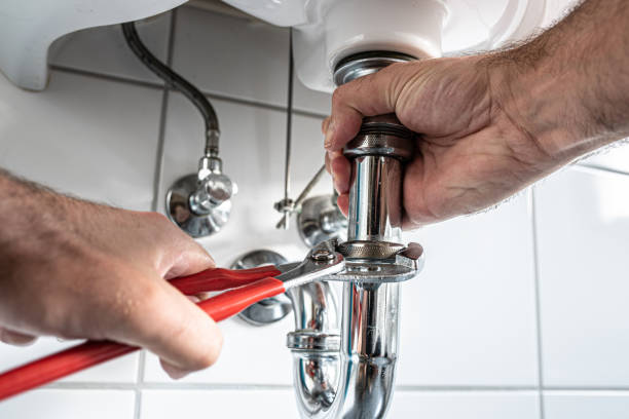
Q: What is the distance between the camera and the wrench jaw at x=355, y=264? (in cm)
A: It's about 47.2 cm away.
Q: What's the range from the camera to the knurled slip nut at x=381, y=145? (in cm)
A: Approximately 49.4 cm.
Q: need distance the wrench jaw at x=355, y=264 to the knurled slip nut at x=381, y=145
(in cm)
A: About 7.5 cm, straight-line.
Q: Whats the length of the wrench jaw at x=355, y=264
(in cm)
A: Probably 8.2 cm.
